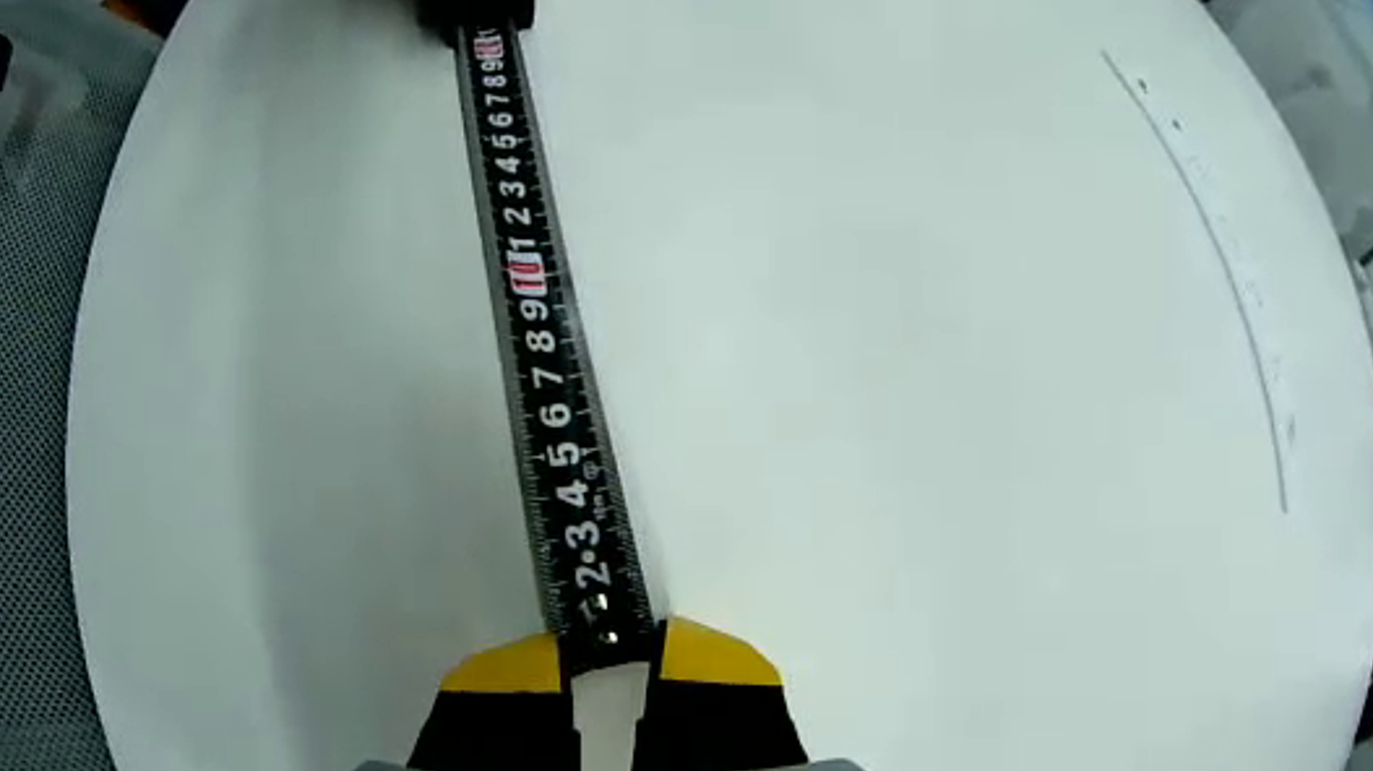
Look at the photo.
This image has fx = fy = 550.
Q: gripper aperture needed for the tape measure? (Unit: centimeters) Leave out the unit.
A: 2.1
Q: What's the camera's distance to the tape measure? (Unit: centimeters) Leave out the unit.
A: 11.2
